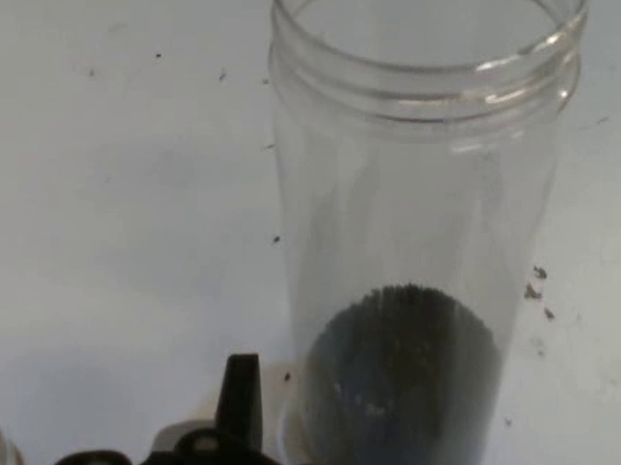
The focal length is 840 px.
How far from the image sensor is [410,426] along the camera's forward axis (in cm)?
24.3

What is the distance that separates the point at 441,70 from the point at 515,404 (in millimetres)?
189

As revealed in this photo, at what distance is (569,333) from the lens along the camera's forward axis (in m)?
0.326

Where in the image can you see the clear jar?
(424, 197)

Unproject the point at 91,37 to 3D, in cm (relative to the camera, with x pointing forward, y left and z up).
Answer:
(47.1, 12.2, 11.0)

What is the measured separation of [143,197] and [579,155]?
20.0 cm

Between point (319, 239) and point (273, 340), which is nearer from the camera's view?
point (319, 239)

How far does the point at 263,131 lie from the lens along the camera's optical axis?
16.25 inches

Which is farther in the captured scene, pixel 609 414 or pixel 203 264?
pixel 203 264

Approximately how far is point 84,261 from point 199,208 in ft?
0.182

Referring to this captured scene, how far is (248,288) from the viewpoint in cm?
34.8

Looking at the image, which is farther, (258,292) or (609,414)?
(258,292)

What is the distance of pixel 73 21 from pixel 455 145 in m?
0.375

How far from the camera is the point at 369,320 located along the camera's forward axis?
20.6 cm

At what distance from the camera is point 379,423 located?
0.797 ft

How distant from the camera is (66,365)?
32.6 cm

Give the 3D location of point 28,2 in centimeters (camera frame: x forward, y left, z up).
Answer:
(49.6, 16.6, 13.6)

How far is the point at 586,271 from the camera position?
0.346m
